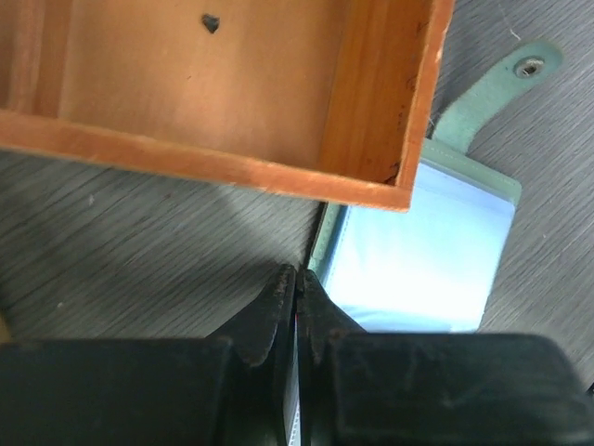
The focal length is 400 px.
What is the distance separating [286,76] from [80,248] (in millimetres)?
84

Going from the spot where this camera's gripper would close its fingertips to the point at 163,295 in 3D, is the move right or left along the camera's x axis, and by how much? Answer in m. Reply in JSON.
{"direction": "left", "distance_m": 0.043}

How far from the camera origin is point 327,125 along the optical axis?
0.465ft

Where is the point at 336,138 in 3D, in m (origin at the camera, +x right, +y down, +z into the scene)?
(0.013, -0.028, 0.134)

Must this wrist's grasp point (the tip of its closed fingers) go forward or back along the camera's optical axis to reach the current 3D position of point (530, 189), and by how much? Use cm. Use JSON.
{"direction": "forward", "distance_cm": 5.5}

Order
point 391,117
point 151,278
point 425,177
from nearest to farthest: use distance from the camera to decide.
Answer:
point 391,117
point 151,278
point 425,177

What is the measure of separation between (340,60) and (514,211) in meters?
0.11

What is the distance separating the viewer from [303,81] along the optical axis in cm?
13.7

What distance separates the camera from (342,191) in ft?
0.32

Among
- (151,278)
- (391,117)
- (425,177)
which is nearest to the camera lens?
(391,117)

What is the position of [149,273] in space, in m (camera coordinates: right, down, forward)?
(-0.047, 0.016, 0.129)

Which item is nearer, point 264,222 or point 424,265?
point 264,222

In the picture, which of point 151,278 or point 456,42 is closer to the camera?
point 151,278

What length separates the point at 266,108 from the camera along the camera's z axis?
13.3cm

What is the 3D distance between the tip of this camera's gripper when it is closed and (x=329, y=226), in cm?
2.2

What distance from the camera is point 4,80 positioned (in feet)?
0.33

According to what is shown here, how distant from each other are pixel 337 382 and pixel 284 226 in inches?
4.56

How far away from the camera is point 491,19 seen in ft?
0.56

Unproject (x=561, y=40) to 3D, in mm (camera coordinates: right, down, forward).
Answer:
(130, -90, 194)

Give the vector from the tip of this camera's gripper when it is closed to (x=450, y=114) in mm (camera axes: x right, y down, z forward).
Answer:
(65, -64, 16)

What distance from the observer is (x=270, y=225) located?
0.14 metres

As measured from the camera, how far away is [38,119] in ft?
0.23

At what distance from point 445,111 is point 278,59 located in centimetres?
7.6

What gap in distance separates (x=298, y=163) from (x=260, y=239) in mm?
30

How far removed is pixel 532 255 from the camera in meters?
0.21

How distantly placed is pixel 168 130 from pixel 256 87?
3.2 centimetres

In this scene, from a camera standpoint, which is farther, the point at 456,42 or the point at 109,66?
the point at 456,42
